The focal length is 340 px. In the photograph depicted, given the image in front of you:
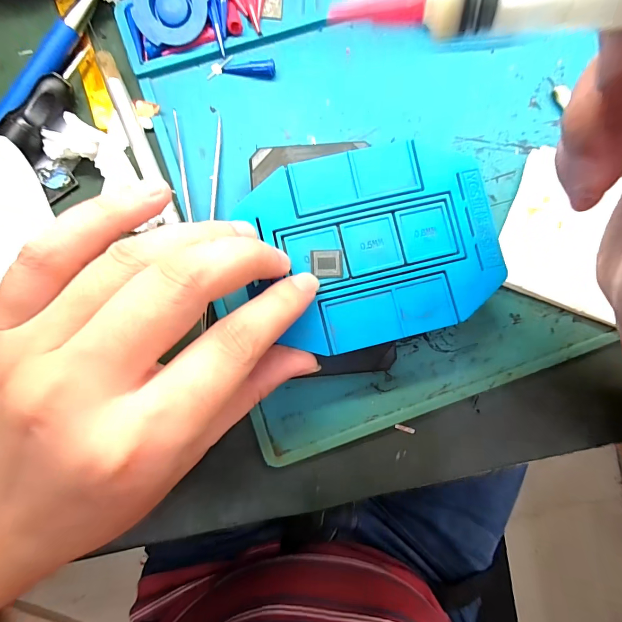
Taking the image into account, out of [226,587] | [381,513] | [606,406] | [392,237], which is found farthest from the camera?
[381,513]

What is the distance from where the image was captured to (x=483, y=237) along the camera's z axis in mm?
155

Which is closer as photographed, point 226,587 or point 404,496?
point 226,587

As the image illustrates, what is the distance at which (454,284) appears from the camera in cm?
15.2

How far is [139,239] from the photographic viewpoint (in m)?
0.108

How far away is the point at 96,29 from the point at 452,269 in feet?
0.708

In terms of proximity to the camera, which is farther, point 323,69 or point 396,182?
point 323,69

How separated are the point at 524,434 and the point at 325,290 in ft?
0.426

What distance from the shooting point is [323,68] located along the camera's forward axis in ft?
0.581

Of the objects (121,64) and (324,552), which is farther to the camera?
(324,552)

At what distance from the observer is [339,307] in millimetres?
149

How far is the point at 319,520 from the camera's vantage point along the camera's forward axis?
34.6 centimetres

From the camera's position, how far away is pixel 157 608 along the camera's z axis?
0.334 m

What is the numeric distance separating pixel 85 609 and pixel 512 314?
1244mm

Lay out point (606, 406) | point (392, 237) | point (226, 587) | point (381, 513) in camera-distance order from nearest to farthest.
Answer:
point (392, 237), point (606, 406), point (226, 587), point (381, 513)

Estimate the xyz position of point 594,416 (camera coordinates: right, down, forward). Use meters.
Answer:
(0.146, 0.054, 0.173)

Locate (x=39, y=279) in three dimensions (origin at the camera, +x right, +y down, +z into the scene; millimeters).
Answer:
(-79, -9, 98)

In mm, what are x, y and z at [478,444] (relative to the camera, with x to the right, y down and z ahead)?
(86, 68, 172)

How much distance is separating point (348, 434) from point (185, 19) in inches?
8.67

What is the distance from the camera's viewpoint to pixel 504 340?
0.568 ft

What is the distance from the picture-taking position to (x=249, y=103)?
0.574 ft

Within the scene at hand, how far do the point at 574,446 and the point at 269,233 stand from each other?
0.616 ft

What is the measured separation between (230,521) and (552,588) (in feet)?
3.750
